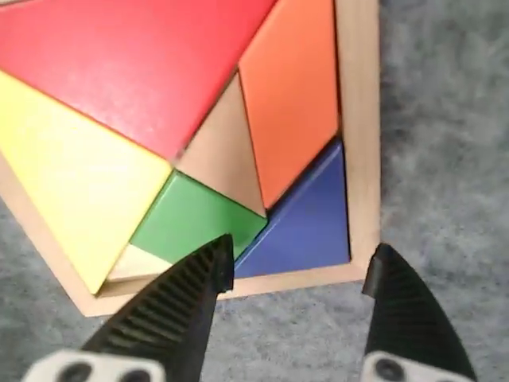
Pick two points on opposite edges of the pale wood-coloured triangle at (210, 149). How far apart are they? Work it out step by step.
Actual size ≈ 2.1 cm
Endpoints: (182, 155), (251, 143)
Size in the image = √((251 − 182)² + (155 − 143)²) = 70 px
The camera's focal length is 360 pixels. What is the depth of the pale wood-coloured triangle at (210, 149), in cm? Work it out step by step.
Distance from the camera = focal length × actual size ÷ size in the image = 360 × 2.1 ÷ 70 = 10.8 cm
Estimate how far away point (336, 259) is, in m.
0.130
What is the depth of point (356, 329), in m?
0.164
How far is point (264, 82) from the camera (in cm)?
9.7
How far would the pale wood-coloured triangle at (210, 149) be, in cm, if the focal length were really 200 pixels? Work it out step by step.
Distance from the camera = focal length × actual size ÷ size in the image = 200 × 2.1 ÷ 70 = 6.0 cm
